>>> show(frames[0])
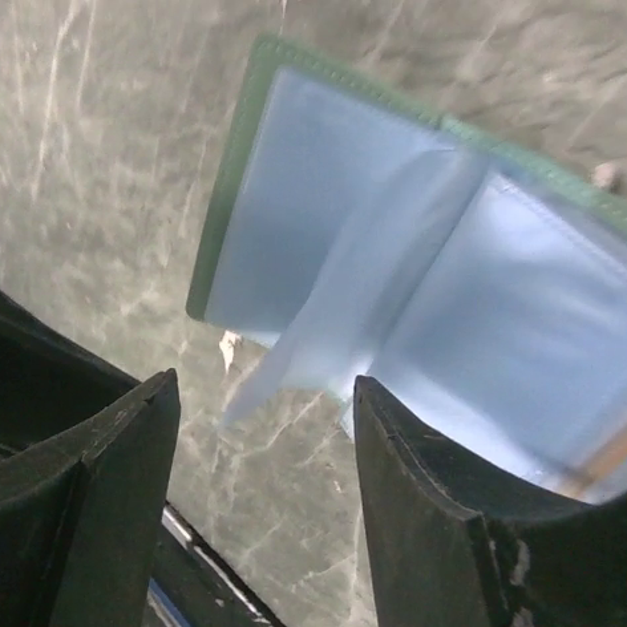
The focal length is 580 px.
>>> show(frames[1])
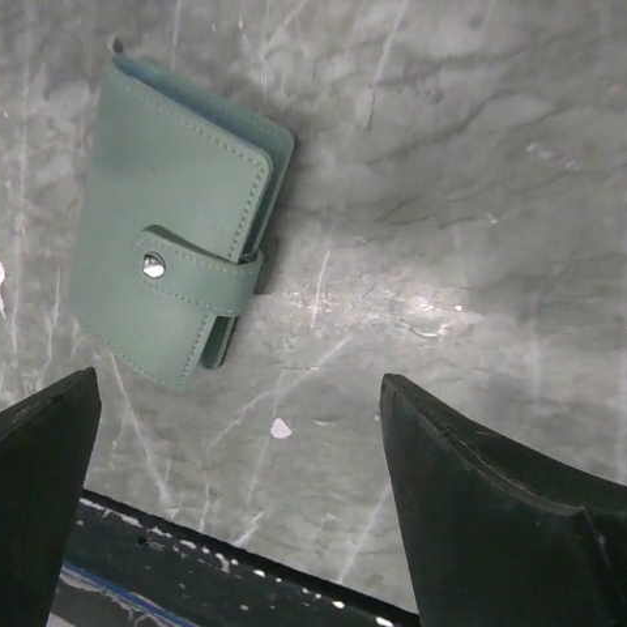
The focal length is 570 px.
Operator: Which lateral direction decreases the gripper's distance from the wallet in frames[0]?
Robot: right
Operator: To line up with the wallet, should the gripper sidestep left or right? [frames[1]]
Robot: left
